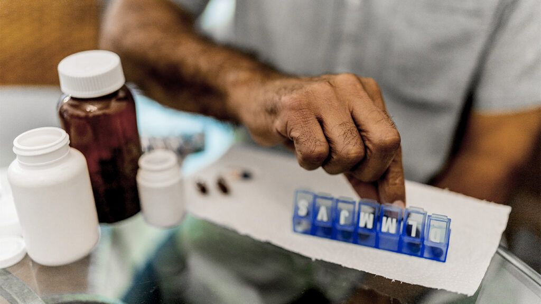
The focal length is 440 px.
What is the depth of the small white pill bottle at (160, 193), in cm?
50.8
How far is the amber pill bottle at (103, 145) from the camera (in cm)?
46.3
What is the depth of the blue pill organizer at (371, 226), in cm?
47.8
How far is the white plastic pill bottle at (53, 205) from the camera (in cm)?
42.1
